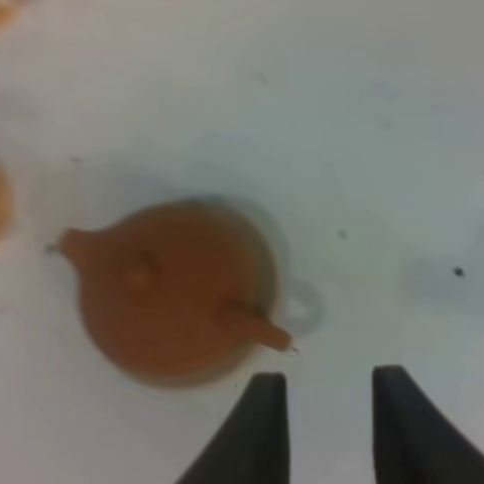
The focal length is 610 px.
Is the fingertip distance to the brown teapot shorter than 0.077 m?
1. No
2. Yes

1

